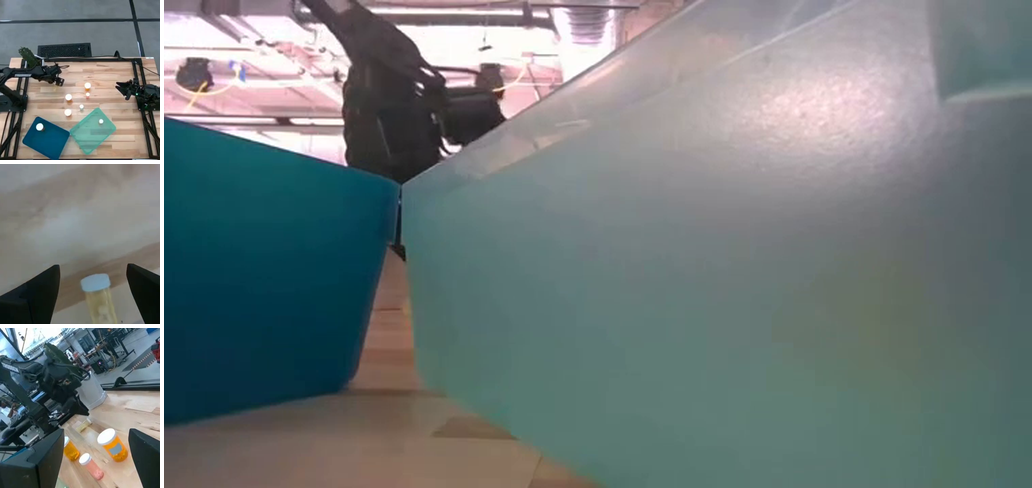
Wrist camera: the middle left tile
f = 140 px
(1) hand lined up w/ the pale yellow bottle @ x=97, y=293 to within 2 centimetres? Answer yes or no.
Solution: no
